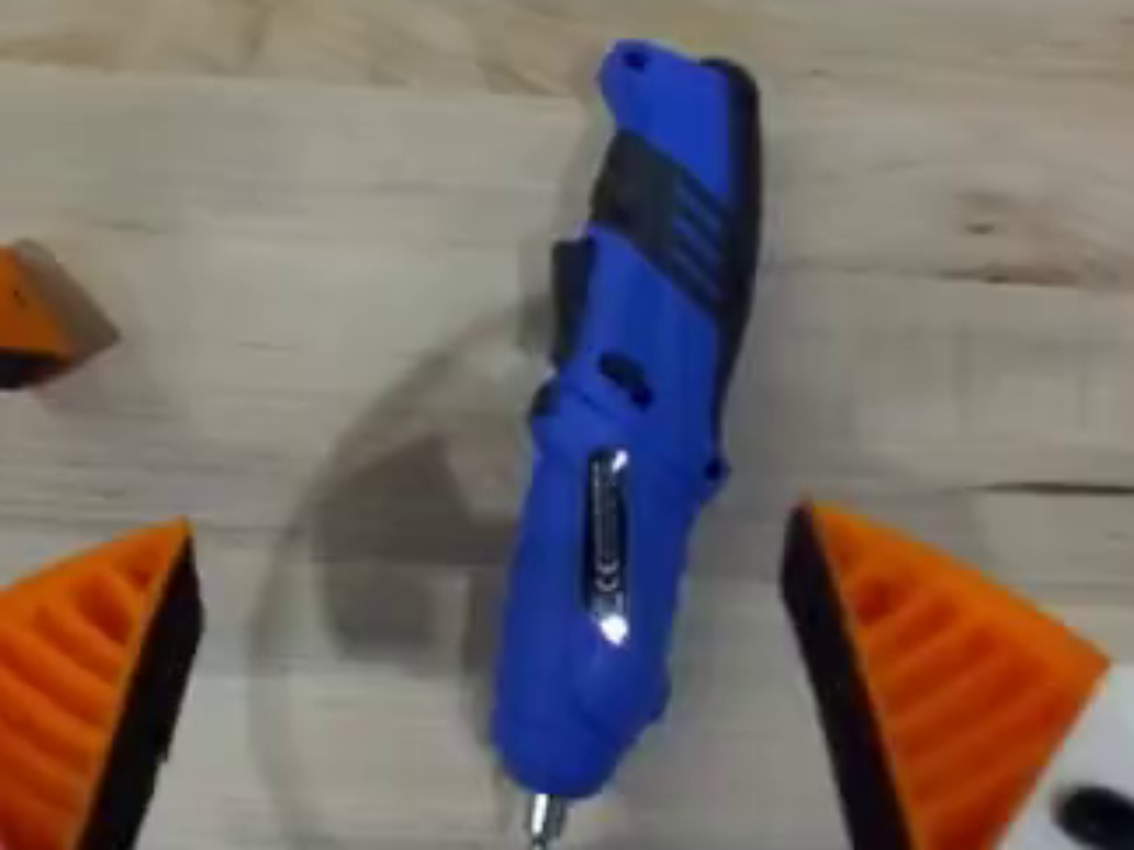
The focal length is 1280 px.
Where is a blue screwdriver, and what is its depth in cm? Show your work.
Pixel: (652, 271)
Opposite edges: (577, 798), (685, 57)
Span in the image = √((685 − 577)² + (798 − 57)²) = 749 px
Physical span ≈ 20.1 cm
Depth = focal length × physical span / span in the image = 1280 × 20.1 / 749 = 34.3 cm
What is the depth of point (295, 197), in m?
0.377
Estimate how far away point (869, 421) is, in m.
0.379
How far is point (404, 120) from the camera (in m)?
0.375
